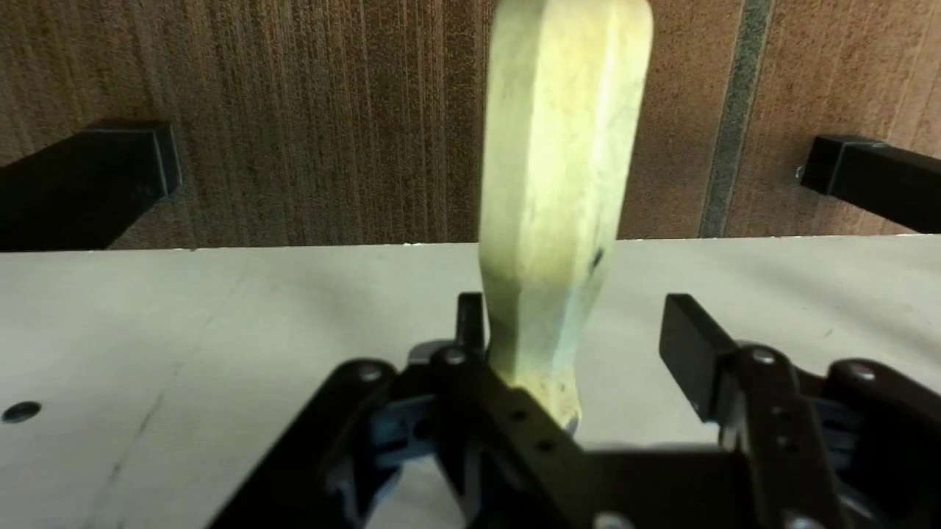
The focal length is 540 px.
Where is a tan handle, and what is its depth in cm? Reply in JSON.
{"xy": [570, 45], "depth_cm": 10.5}
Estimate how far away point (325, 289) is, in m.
0.336
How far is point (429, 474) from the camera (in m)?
0.209
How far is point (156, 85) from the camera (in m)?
0.854
